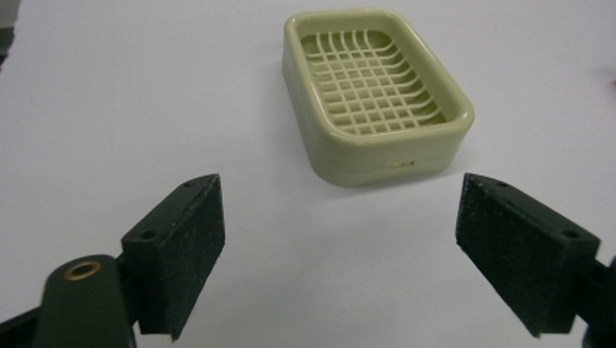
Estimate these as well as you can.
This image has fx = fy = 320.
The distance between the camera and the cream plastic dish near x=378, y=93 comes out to 19 centimeters.
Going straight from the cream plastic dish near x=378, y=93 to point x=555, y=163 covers 11 centimeters.
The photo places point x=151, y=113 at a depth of 19 centimeters.
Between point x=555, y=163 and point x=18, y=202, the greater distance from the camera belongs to point x=555, y=163.
